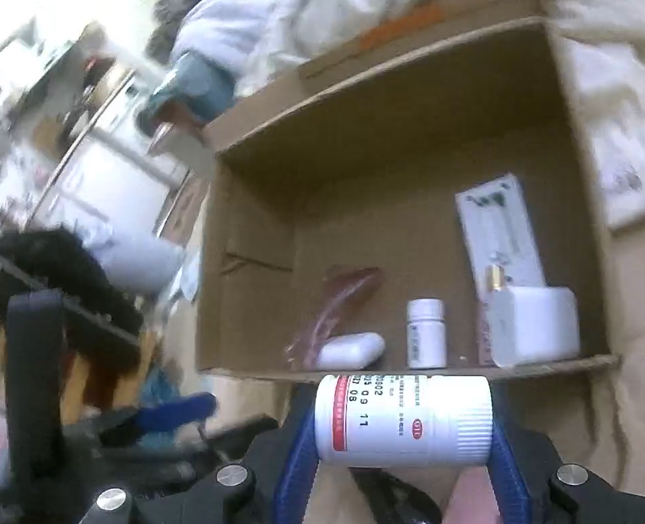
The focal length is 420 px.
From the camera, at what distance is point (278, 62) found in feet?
1.59

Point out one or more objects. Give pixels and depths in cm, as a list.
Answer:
- white pill bottle (404, 422): 9.6 cm
- white case (350, 351): 29.1 cm
- flat white package (502, 230): 25.1 cm
- small white bottle (426, 334): 26.6 cm
- red plastic bag (340, 297): 32.5 cm
- white charger cube (536, 334): 19.1 cm

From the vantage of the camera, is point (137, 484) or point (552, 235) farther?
point (552, 235)

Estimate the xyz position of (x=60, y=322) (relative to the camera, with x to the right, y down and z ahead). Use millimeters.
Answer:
(-119, 23, 158)

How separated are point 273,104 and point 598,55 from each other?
319 mm

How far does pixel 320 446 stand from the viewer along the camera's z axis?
0.326ft

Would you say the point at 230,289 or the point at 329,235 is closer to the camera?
the point at 230,289

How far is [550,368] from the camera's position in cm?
14.7

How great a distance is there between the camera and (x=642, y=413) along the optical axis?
0.16 metres

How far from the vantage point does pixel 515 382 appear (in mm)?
228

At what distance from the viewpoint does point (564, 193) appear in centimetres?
24.2

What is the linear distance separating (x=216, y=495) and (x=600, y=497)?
0.243 ft

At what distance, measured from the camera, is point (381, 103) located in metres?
0.27

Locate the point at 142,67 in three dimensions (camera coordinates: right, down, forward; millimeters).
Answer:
(-1439, -1480, 2725)

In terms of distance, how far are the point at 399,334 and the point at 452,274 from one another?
0.196 ft

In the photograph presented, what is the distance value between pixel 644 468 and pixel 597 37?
0.33m

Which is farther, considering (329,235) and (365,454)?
(329,235)

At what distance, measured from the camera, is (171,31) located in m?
0.95
